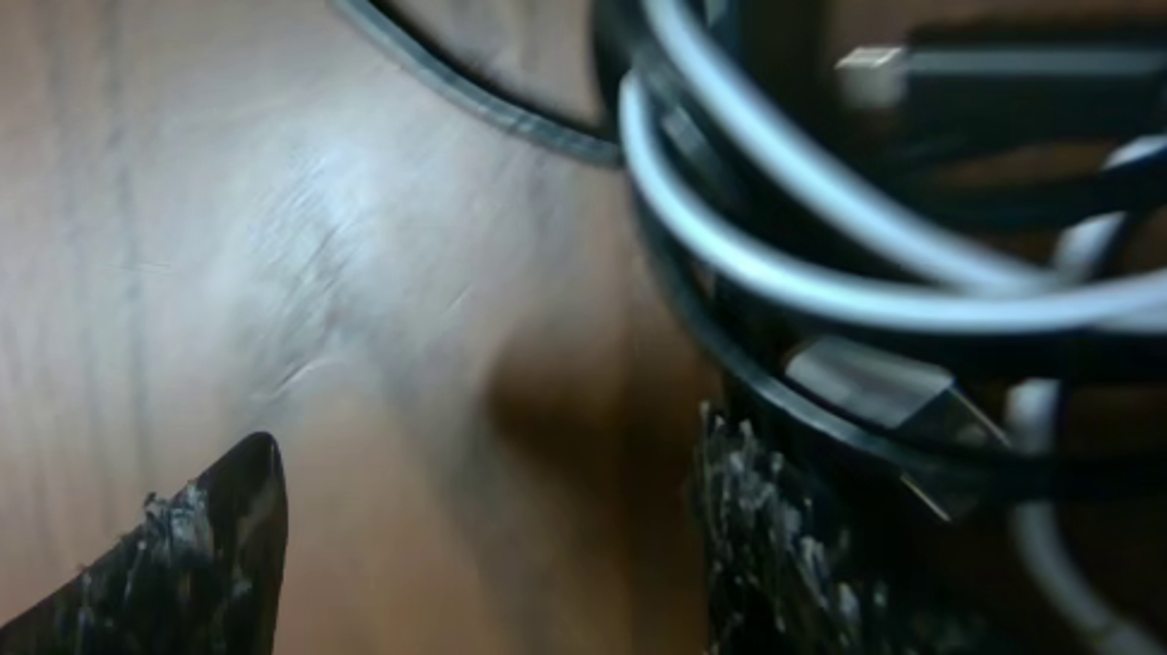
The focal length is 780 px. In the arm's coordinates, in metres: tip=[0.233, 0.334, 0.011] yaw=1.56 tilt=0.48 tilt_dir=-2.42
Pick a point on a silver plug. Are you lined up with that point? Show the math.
Silver plug: at (887, 401)
Going straight down, the gripper lands at: (522, 450)
Gap right in the image ≈ 0.048 m
Gap up in the image ≈ 0.015 m
Image right, in the arm's axes = (cos(yaw), sin(yaw)) = (cos(1.56), sin(1.56)) = (0.011, 1.000)
Image up, in the arm's axes = (-sin(yaw), cos(yaw)) = (-1.000, 0.011)
Move = gap right × image right + gap up × image up = 0.048 × (0.011, 1.000) + 0.015 × (-1.000, 0.011) = (-0.014, 0.048) m
New position = tip + move = (0.233, 0.334) + (-0.014, 0.048) = (0.219, 0.382) m
Length of the move = √((-0.014)² + 0.048²) = 0.050 m
Lined up (within 0.02 m)? 0.050 ≥ 0.02, so no
